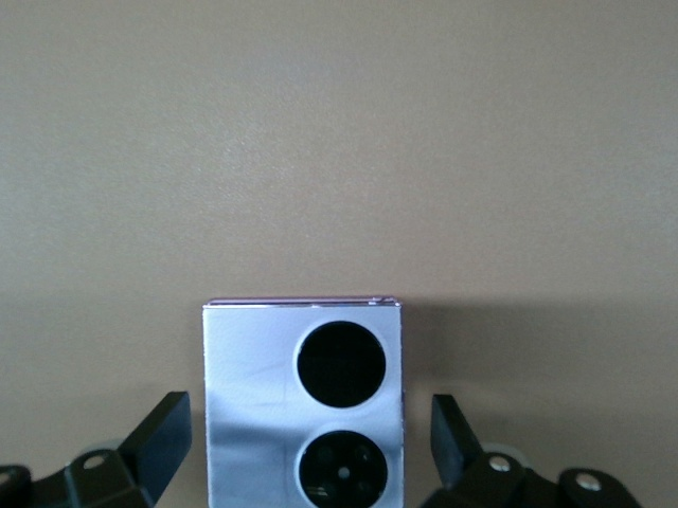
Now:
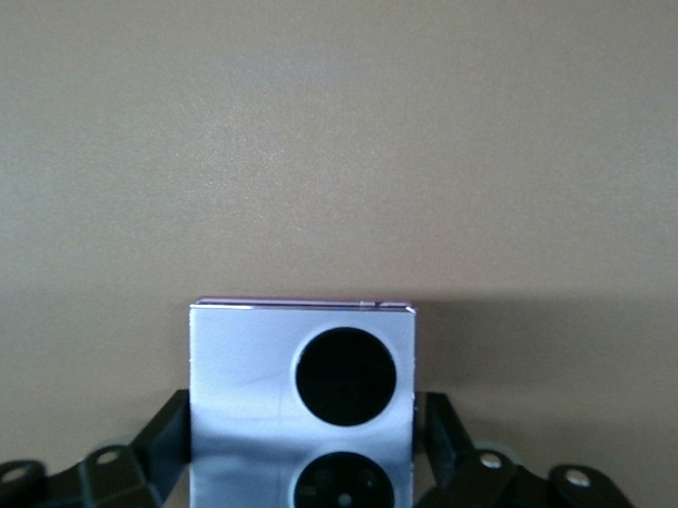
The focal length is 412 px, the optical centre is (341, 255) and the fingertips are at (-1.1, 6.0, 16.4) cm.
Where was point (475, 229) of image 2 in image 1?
[464, 236]
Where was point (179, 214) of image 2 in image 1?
[200, 222]
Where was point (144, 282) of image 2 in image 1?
[169, 283]
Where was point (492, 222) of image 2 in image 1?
[479, 230]
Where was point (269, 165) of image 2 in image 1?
[281, 179]
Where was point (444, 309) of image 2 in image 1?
[437, 308]
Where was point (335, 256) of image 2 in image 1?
[339, 260]
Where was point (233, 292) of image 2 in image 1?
[248, 293]
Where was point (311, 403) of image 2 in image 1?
[312, 388]
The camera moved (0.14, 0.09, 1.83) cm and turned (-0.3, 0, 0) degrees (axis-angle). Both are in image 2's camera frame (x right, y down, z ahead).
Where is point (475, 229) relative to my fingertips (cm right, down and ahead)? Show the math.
Same point in image 1: (464, 236)
Lens distortion: small
Without the rotation = (464, 236) rotated by (0.3, 0, 0) degrees = (464, 234)
Shift in x = 464 - 475 = -11 px
Pixels from centre = 464 - 341 = 123 px
Depth = (focal length * move right - pixels from centre * move ahead) / shift = (412 * 0.14 - 123 * 1.83) / (-11) = (57.68 - 225.09) / (-11) = -167.41 / (-11) = 15.2 cm
Right of the camera = (x - centre x) * depth / focal length = (475 - 341) * 15.2 / 412 = 4.9 cm
Down from the camera = (y - centre y) * depth / focal length = (229 - 255) * 15.2 / 412 = -1.0 cm
From the fingertips = (right, down, depth) - fingertips = (4.9, -1.0, 15.2) - (-1.1, 6.0, 16.4) = (6.0, -7.0, -1.2) cm
Between the fingers? no
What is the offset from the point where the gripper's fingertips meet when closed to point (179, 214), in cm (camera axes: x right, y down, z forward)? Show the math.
Same point in image 1: (200, 222)
Lens distortion: small
Without the rotation = (200, 222) rotated by (0.3, 0, 0) degrees = (200, 220)
Shift in x = 200 - 179 = 21 px
Pixels from centre = 200 - 341 = -141 px
Depth = (focal length * move right - pixels from centre * move ahead) / shift = (412 * 0.14 - (-141) * 1.83) / 21 = (57.68 - (-258.03)) / 21 = 315.71 / 21 = 15.0 cm
Right of the camera = (x - centre x) * depth / focal length = (179 - 341) * 15.0 / 412 = -5.9 cm
Down from the camera = (y - centre y) * depth / focal length = (214 - 255) * 15.0 / 412 = -1.5 cm
From the fingertips = (right, down, depth) - fingertips = (-5.9, -1.5, 15.0) - (-1.1, 6.0, 16.4) = (-4.8, -7.5, -1.4) cm
Between the fingers? no
